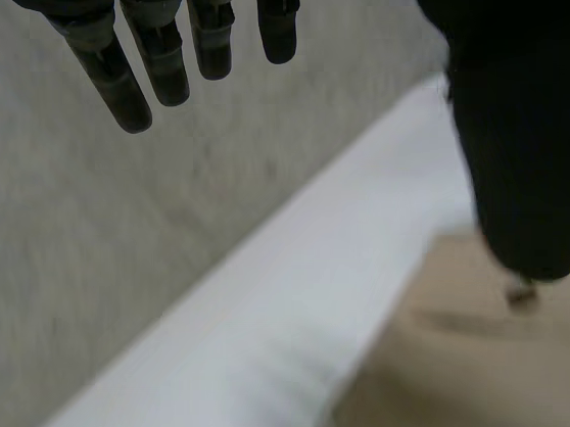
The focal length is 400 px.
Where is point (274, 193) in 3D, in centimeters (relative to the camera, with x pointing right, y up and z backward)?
(-2.0, 3.6, -74.1)

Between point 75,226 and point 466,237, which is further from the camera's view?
point 75,226

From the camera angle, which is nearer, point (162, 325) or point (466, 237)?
point (466, 237)

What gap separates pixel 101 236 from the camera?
0.598 m

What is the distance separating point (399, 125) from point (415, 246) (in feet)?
1.339

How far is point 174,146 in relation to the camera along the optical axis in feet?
2.128

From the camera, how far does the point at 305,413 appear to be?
0.304 metres

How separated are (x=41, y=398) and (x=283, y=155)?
0.537m

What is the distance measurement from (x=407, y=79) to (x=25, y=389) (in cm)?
91.1

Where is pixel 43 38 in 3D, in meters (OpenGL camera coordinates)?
(-0.332, 0.241, -0.557)

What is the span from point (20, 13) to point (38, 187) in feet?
0.762

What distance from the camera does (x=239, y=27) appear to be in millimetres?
700

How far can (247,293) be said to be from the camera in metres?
0.530

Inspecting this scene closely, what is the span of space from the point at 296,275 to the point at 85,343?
34.4cm

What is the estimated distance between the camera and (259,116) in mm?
723

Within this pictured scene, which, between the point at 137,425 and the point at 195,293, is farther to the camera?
the point at 195,293

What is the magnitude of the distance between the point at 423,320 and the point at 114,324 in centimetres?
48.1

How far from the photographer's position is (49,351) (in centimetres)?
56.7

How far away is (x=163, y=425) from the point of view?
1.297 ft

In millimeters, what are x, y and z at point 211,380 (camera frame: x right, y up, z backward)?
(-76, -173, -412)

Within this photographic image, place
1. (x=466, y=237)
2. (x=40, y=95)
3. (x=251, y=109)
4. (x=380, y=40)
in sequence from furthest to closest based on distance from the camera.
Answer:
1. (x=380, y=40)
2. (x=251, y=109)
3. (x=40, y=95)
4. (x=466, y=237)

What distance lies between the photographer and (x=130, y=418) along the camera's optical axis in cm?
44.4

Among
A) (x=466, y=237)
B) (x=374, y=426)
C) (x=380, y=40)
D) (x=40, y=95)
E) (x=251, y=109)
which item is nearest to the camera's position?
(x=374, y=426)
